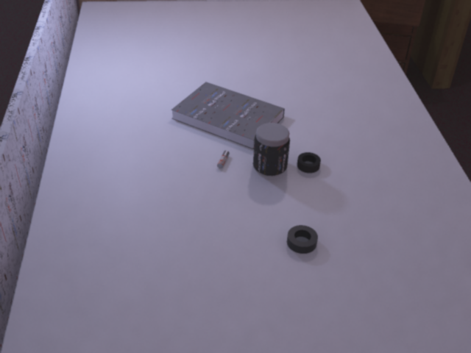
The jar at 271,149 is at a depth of 1.26 metres.
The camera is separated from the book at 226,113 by 1.45 metres.
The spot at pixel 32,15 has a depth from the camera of 3.27 metres.
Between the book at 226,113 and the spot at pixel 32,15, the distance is 2.23 metres.
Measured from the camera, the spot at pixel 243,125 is 1.41 metres away.
